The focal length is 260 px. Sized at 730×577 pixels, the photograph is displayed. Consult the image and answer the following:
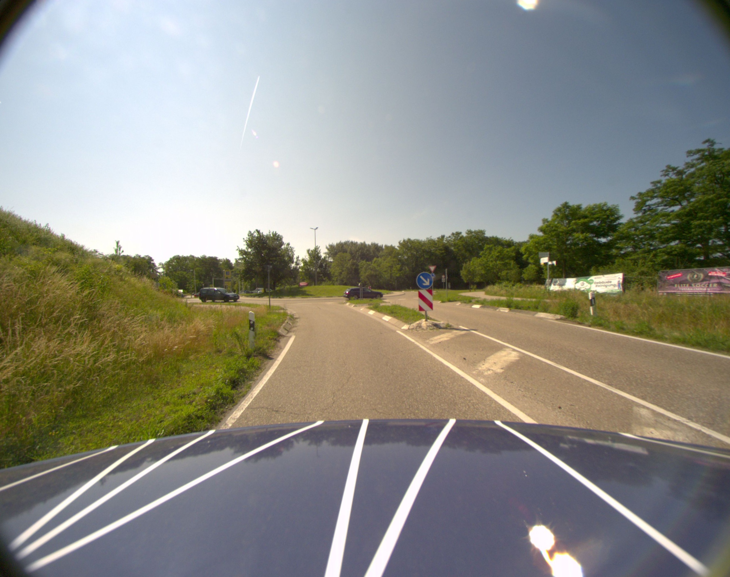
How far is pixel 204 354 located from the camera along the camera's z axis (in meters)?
6.83

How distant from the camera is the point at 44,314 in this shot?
5.43m

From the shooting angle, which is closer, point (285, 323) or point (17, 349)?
point (17, 349)

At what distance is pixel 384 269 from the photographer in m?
69.5

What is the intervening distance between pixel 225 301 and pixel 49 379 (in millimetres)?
27398

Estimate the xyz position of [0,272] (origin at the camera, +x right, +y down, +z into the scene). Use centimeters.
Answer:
(-915, -46, 642)

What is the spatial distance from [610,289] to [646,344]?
55.4 feet

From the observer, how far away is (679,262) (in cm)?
3297

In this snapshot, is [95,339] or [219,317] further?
[219,317]

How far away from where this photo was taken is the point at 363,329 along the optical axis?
10.0 metres

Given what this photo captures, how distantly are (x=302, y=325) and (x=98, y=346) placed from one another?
23.0 ft

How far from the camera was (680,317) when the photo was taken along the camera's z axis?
28.1 ft

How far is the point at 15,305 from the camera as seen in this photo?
4.92m

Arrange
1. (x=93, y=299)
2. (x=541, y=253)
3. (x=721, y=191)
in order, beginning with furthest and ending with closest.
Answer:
(x=721, y=191) → (x=541, y=253) → (x=93, y=299)

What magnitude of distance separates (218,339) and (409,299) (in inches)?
1004

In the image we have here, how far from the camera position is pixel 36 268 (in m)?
6.86

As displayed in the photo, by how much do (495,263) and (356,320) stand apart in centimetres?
2544

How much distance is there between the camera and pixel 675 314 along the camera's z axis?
29.8 feet

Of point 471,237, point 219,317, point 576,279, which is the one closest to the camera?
point 219,317

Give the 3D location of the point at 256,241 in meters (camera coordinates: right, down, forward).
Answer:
(-16.17, -7.36, 37.71)

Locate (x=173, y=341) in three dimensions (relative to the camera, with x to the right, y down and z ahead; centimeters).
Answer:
(-504, 131, 669)

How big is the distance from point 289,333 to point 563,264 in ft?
87.7
